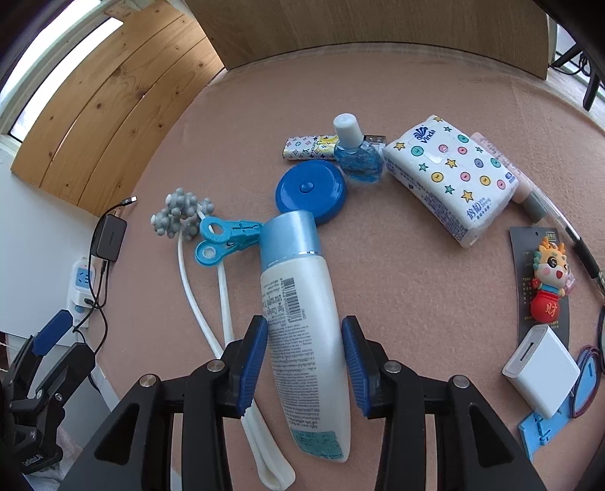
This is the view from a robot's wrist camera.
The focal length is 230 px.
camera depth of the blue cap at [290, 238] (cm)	12.1
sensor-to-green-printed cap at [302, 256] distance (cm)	not in the image
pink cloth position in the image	[397, 272]
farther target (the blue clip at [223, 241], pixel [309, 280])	blue clip at [223, 241]
